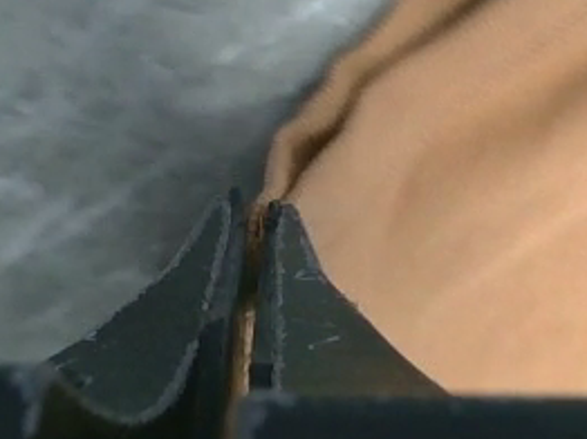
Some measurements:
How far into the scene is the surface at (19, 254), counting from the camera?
~17.6 centimetres

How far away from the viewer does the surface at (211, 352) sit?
~8.5 centimetres

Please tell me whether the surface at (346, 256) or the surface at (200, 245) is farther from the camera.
the surface at (346, 256)

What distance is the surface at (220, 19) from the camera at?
~16.8 centimetres

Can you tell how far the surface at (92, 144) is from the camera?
~17.1 centimetres

